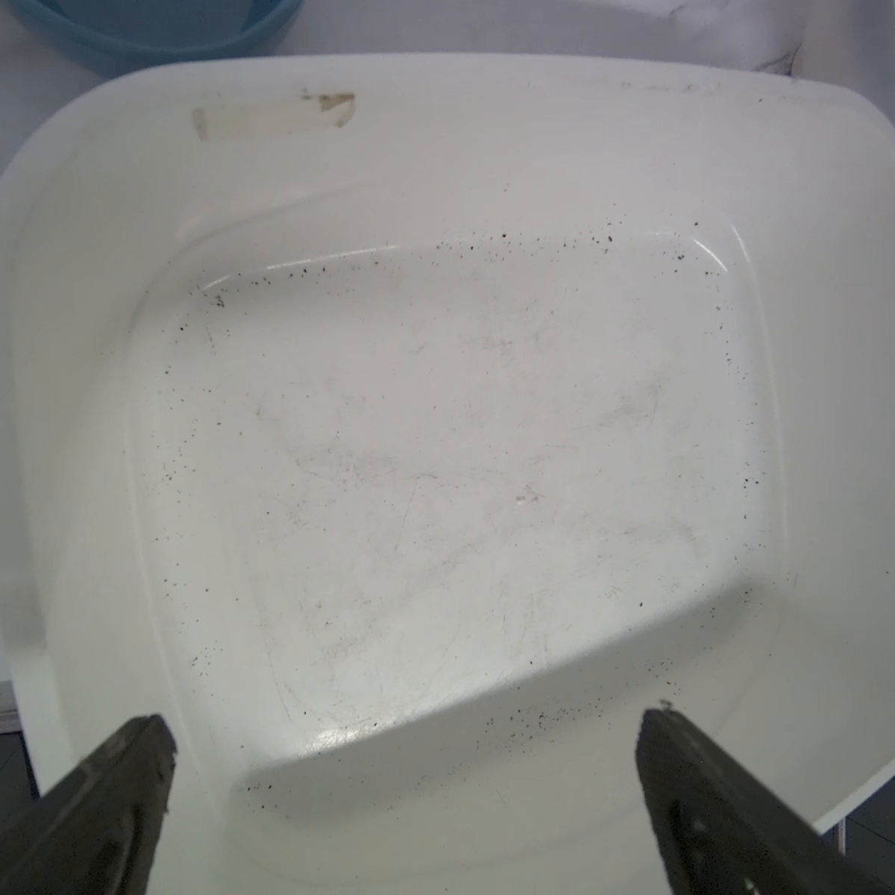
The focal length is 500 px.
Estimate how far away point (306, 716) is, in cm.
21.2
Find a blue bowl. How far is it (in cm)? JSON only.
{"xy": [93, 42], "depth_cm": 14.6}
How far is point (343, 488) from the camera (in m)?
0.21
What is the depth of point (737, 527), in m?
0.29
